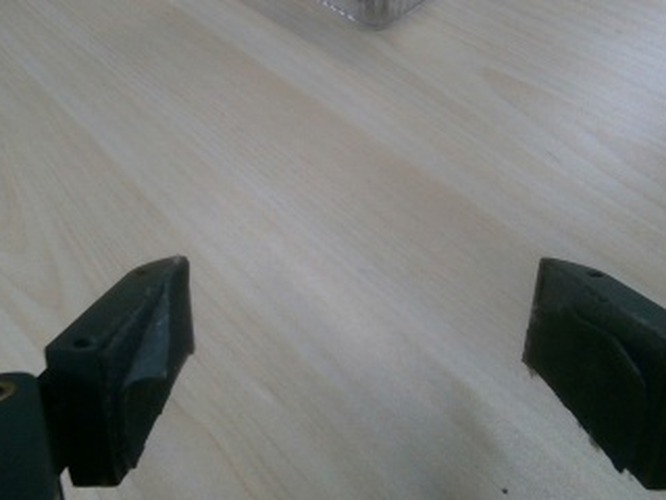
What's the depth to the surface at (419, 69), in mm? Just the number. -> 205
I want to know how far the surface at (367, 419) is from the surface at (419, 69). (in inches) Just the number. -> 6.0
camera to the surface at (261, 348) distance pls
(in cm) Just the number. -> 14.0
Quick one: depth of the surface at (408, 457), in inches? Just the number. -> 4.9
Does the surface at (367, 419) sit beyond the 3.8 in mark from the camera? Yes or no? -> yes
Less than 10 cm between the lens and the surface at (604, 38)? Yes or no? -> no
